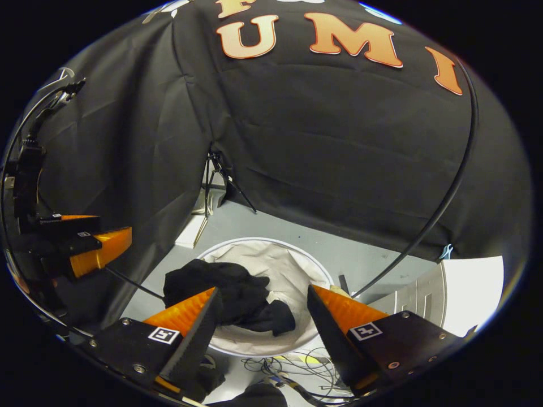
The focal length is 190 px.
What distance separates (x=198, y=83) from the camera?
68.4cm

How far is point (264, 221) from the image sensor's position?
3.454ft

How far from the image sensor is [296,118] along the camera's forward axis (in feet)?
2.34

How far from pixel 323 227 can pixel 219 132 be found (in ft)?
2.89

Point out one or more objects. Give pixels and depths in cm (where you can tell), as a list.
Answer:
- light stand (221, 169): 101.0 cm
- black clothes (230, 297)
- white laundry hamper (292, 265)
- black cable (434, 220)

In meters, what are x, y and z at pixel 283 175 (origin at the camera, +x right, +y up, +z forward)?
(0.066, 0.170, 0.959)

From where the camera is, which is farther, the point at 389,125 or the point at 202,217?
the point at 202,217

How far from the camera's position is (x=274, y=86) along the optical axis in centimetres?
62.5

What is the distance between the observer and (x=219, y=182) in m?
1.10

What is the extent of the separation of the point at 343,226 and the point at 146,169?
117.9cm

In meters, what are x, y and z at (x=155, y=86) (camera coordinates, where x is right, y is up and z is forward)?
(-0.543, 0.657, 0.561)

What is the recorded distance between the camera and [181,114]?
0.75 meters

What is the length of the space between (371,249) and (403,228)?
25.4 centimetres

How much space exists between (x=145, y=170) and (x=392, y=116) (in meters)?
1.17

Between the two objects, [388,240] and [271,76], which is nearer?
[271,76]

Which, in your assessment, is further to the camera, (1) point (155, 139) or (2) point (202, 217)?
(2) point (202, 217)

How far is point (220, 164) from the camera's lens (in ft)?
3.30

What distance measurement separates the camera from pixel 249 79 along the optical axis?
628 millimetres
